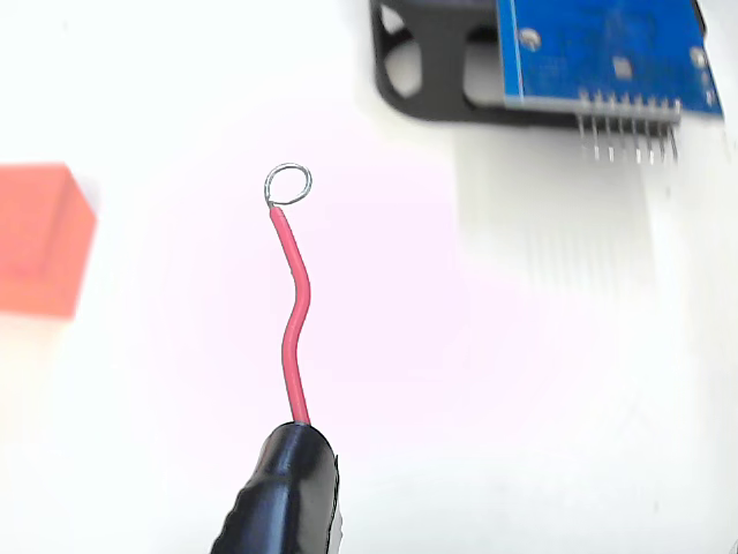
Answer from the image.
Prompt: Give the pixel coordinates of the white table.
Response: [484, 381]

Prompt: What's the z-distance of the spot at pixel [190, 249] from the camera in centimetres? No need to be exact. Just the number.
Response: 33

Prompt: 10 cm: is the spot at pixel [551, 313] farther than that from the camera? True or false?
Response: True

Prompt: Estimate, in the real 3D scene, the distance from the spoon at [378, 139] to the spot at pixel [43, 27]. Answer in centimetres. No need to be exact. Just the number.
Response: No spoon visible

